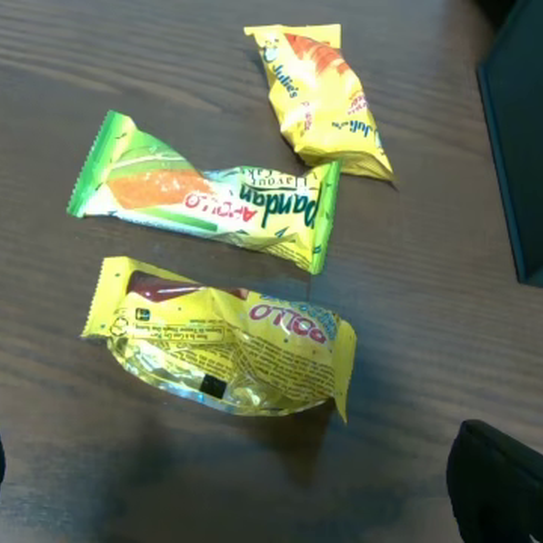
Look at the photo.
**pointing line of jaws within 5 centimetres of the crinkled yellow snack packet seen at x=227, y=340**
Yes.

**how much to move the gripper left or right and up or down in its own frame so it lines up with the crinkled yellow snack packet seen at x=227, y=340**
Go 0.002 metres to the right and 0.035 metres down.

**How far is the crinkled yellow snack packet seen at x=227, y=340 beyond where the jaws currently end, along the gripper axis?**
0.088 metres from the fingertips.

